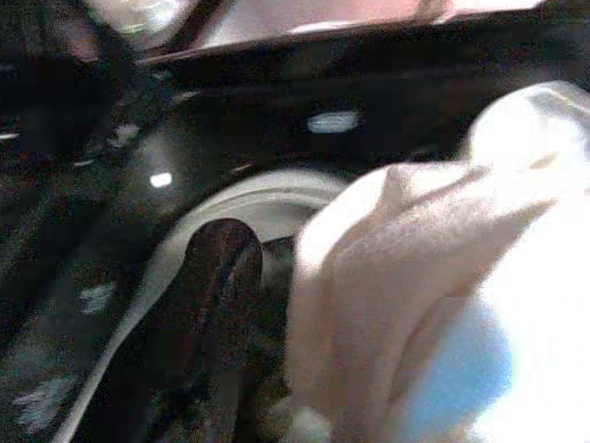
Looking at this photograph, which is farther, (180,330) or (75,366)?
(75,366)

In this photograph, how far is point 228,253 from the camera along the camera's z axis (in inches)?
3.29

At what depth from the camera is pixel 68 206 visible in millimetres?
387

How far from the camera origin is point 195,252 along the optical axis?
0.086 meters

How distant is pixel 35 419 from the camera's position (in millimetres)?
394

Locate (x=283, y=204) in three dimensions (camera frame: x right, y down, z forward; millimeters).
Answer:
(-13, -19, 508)

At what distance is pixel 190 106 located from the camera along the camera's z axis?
1.509 feet

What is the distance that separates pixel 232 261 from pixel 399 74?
28.8cm

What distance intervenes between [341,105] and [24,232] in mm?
269

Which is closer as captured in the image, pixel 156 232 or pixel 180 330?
pixel 180 330

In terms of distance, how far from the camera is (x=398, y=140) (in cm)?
36.4

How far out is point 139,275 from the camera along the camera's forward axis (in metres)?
0.473

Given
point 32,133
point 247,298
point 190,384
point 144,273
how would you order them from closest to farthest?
point 190,384, point 247,298, point 32,133, point 144,273

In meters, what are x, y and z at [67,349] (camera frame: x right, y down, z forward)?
(-0.202, 0.113, 0.415)

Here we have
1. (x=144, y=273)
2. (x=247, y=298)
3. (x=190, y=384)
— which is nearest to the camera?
(x=190, y=384)

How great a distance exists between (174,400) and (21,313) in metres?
0.370

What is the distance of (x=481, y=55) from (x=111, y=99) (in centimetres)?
30.1

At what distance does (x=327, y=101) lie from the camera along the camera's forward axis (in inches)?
15.35

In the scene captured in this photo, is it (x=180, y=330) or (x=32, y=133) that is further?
(x=32, y=133)

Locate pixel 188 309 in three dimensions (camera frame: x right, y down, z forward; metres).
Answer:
(-0.016, 0.014, 0.072)

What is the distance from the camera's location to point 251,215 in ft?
1.717

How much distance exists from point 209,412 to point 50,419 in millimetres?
420
